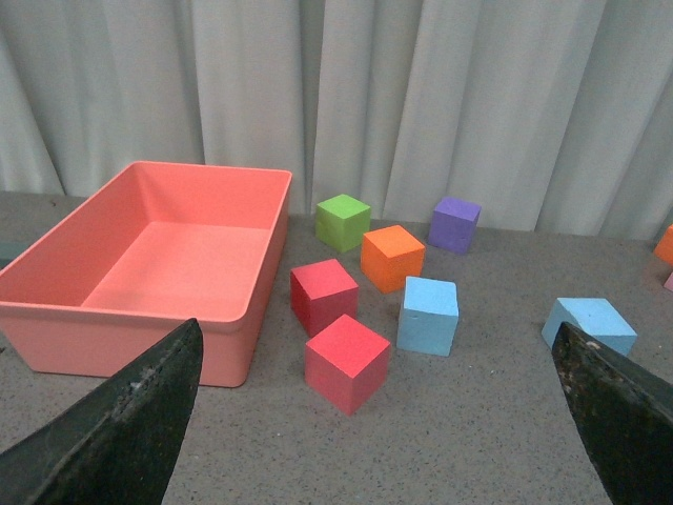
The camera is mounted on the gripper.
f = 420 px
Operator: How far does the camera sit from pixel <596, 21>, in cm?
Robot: 54.2 cm
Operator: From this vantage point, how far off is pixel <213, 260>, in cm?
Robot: 60.2 cm
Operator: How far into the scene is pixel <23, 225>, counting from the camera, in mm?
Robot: 667 mm
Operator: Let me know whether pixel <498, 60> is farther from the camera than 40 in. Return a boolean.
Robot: False
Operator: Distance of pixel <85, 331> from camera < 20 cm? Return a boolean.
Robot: False
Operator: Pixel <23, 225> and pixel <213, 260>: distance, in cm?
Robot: 33.7 cm
